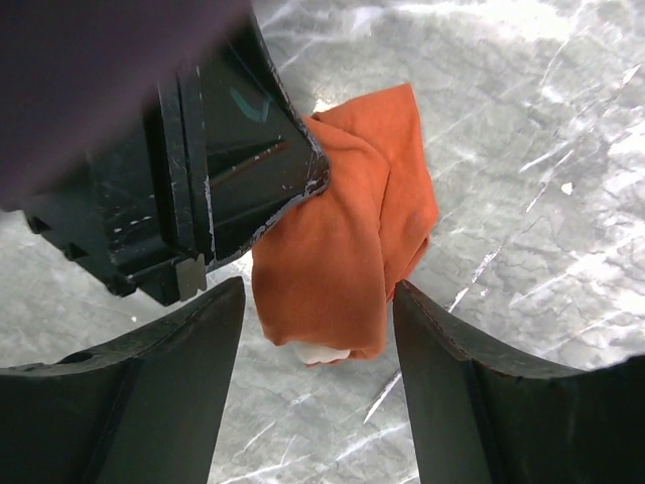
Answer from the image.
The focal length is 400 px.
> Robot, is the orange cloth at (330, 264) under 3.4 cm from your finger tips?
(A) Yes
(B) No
A
